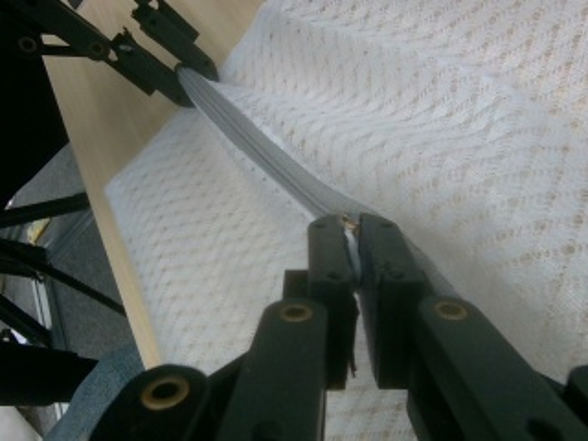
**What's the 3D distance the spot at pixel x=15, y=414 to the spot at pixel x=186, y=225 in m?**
1.376 m

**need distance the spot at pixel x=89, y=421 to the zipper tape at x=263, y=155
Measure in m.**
0.186 m

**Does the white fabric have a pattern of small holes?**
Yes, the white fabric has a pattern of small holes.

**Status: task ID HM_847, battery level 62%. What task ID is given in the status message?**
HM_847

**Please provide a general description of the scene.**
A white mesh fabric item with a grey zipper lies on a light wood-coloured table. Black gripper jaws in the foreground are at the zipper, and another black gripper is at its far end. Part of a grey floor and some dark objects are visible beyond the edge of the table.

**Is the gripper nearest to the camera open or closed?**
Nearly or fully closed.

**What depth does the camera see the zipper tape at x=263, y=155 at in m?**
0.155 m

